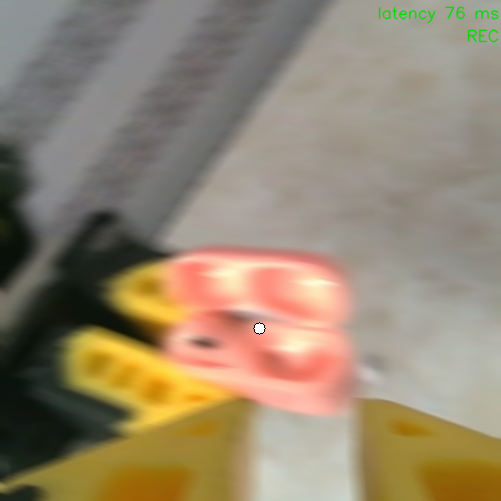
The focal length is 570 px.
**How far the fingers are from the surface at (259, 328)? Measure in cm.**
8.0

